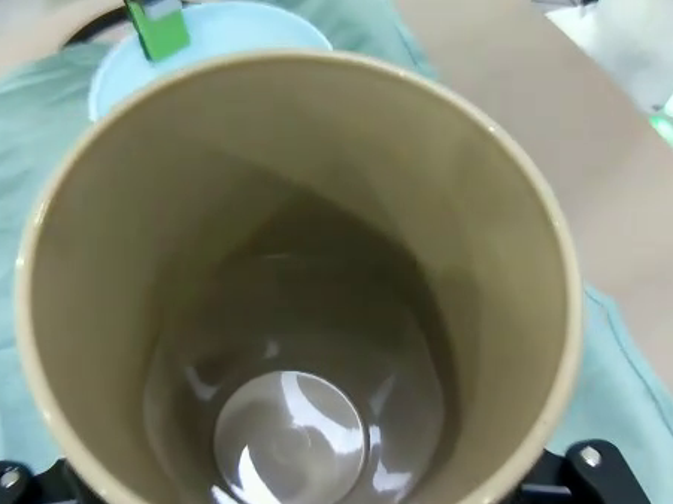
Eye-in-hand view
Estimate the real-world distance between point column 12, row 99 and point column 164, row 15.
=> Approximately 16.0 cm.
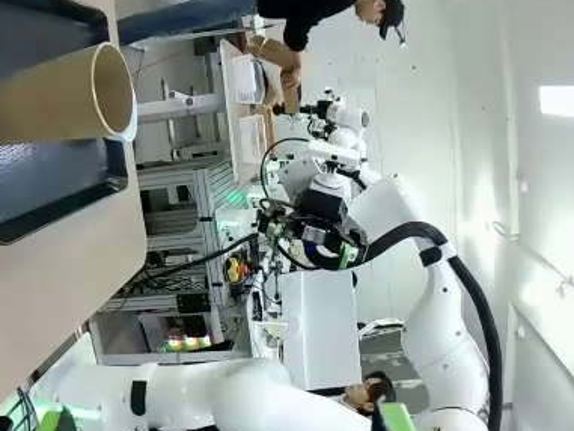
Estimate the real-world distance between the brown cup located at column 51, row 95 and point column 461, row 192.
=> Approximately 485.5 cm.
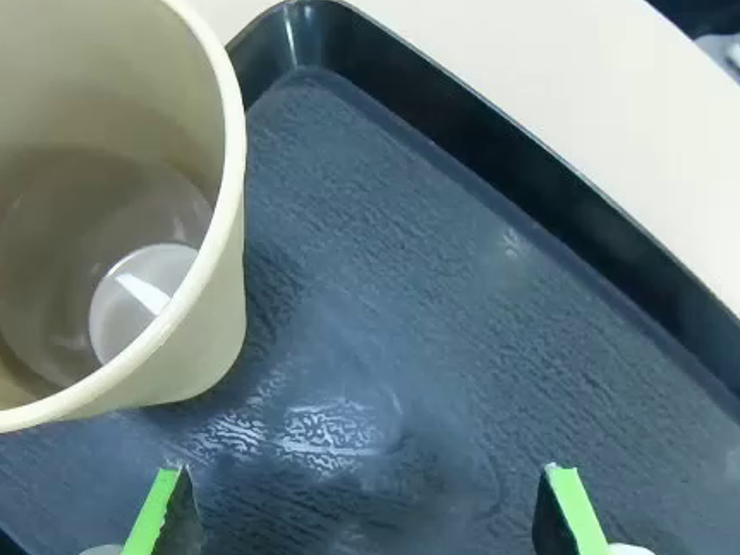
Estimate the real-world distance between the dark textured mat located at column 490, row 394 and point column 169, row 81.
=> Approximately 18.4 cm.
